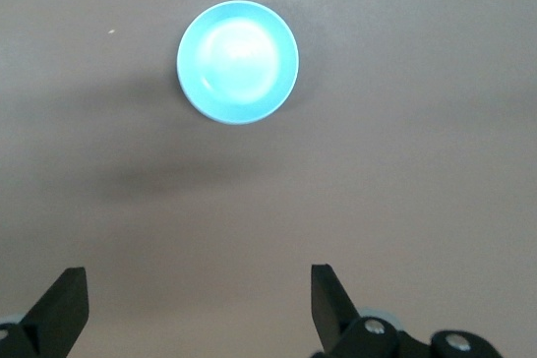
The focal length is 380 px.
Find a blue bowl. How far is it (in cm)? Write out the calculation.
Pixel: (238, 53)
Edges: (237, 1), (237, 123)
Size in pixels = 123 − 1 = 122 px
True size ≈ 12.5 cm
Depth = focal length × true size ÷ size in pixels = 380 × 12.5 ÷ 122 = 38.9 cm
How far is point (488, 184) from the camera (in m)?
0.442
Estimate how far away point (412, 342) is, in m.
0.105
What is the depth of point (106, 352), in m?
0.497
